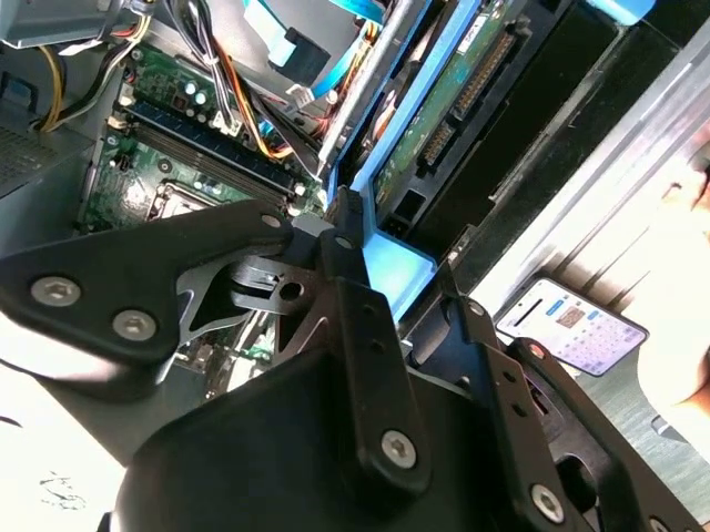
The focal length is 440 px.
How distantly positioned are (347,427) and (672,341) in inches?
20.30

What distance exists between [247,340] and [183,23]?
236 millimetres

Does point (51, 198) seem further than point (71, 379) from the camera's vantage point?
Yes

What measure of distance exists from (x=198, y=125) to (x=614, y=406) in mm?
1987

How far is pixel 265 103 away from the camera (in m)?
0.29

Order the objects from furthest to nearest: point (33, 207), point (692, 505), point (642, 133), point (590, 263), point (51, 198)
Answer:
1. point (692, 505)
2. point (590, 263)
3. point (642, 133)
4. point (51, 198)
5. point (33, 207)

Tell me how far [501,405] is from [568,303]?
406mm

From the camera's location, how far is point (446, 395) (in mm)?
88

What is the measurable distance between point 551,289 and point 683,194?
136mm

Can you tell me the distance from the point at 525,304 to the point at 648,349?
6.58 inches

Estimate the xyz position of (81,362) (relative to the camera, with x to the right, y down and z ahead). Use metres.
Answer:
(-0.038, 0.014, 0.061)

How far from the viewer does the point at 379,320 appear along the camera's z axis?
0.291ft

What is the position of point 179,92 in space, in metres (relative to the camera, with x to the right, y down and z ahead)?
(-0.132, -0.130, 0.331)

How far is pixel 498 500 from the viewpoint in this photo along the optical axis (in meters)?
0.07

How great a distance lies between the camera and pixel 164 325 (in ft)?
0.23

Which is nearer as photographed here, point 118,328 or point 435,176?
point 118,328

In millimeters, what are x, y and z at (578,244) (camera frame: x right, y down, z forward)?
(216, -18, 420)

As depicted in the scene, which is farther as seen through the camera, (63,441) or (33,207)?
(33,207)

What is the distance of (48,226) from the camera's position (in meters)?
0.35

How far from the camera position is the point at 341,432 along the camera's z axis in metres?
0.07

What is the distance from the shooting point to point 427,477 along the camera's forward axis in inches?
2.44

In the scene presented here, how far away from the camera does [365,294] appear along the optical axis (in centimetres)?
9.5

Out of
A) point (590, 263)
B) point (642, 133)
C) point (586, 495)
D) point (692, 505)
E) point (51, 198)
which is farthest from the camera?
point (692, 505)
